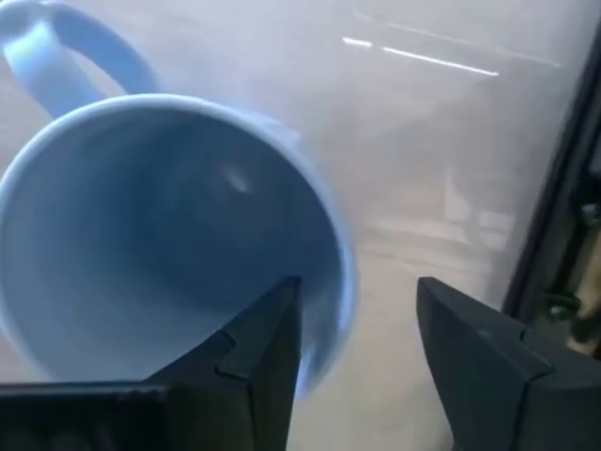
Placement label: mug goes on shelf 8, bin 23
Prompt: Is the point at (80, 242) more in the foreground than the pale blue mug near (164, 238)? (yes/no)
Response: yes

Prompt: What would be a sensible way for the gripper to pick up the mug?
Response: Put one finger inside the mug and the other outside, then close gently on the rim.

Prompt: What depth does the camera see the point at (284, 268) at (m)? No need to be exact.
Response: 0.17 m

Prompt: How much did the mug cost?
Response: I can't tell from the photo.

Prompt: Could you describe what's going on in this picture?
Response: A light blue mug sits on a pale, shiny surface, seen from above with its open top toward the camera. Two dark gripper fingers reach in from the bottom of the view, one of them overlapping the mug's rim. Along the right side there is a black edge with some darker, blurry hardware beyond it.

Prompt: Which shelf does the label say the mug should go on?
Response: The label says the mug goes on shelf 8.

Prompt: The point at (362, 421) is further than the point at (411, 109) by how much (m)? No need to be exact.
Response: 0.04 m

